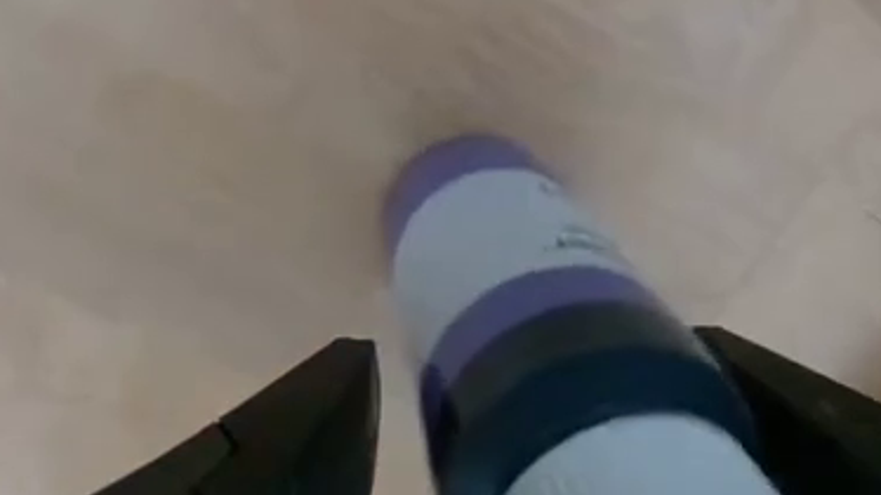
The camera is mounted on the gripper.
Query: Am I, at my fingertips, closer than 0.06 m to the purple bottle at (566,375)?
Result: yes
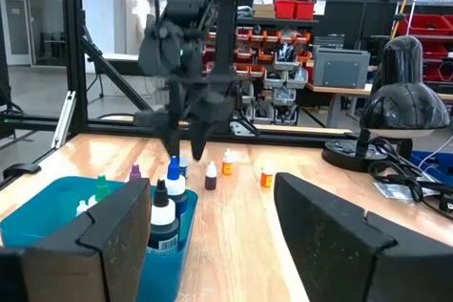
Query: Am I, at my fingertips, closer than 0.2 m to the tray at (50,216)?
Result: no
